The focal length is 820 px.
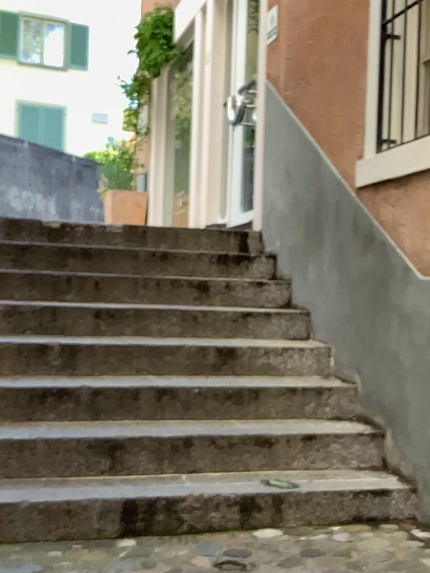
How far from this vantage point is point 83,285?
4566 millimetres

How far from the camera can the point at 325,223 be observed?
430 centimetres

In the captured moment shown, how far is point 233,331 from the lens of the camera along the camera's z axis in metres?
4.35

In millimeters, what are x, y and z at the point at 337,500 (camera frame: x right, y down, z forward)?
(489, 854, 3293)

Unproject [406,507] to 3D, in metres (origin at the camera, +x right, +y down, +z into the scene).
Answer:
(0.76, 0.88, 3.27)

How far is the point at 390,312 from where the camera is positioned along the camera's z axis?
11.7 feet

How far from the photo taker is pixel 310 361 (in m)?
4.16

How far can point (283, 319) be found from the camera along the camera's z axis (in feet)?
14.8

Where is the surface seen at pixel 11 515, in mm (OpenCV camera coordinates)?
(-717, 806, 2940)

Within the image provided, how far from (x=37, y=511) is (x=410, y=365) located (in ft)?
5.18

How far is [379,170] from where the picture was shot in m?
3.67

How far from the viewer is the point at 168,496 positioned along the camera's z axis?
3109 millimetres

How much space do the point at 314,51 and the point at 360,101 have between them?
0.81 meters

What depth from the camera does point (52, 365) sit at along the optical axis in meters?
3.91
